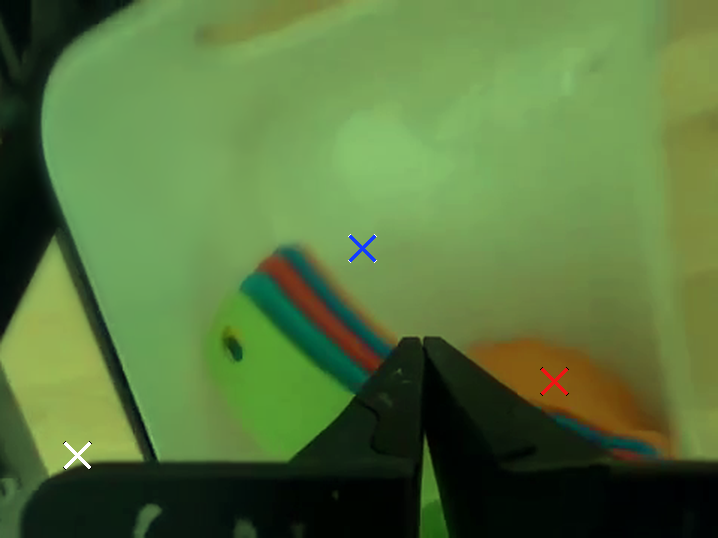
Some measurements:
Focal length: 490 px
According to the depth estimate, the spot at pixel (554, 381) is 0.165 meters from the camera.
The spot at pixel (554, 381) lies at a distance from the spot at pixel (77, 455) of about 0.305 meters.
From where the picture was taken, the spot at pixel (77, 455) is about 0.318 meters away.
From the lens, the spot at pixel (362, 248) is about 0.195 meters away.
